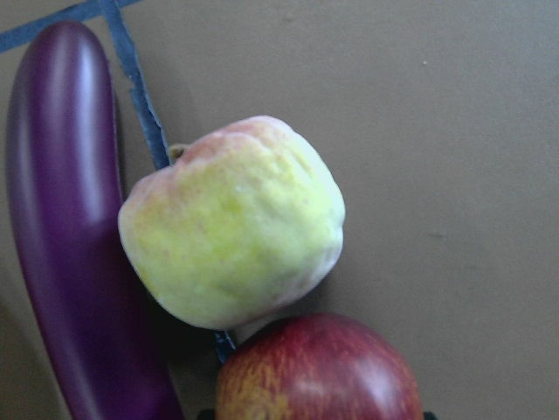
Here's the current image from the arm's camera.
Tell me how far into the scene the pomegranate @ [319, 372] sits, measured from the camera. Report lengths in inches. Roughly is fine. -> 5 in
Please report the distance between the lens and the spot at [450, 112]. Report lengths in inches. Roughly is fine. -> 8 in
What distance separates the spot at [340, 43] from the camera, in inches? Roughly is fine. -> 8 in
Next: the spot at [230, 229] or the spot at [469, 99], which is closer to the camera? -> The spot at [230, 229]
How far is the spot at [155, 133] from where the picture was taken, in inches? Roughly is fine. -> 8 in
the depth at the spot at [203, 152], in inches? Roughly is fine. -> 5 in
